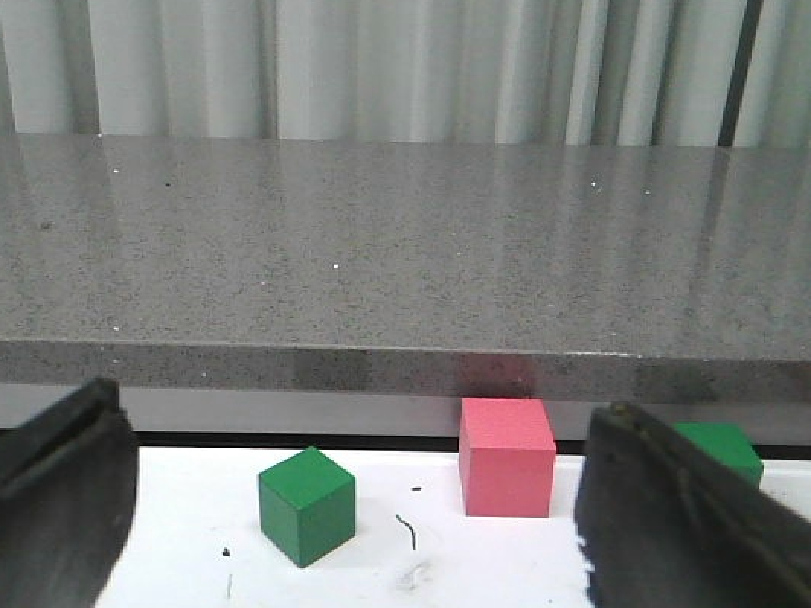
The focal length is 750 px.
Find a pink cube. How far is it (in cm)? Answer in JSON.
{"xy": [505, 435], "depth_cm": 52.6}
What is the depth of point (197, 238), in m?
0.77
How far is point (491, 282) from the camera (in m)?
0.68
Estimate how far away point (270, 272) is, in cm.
69.4
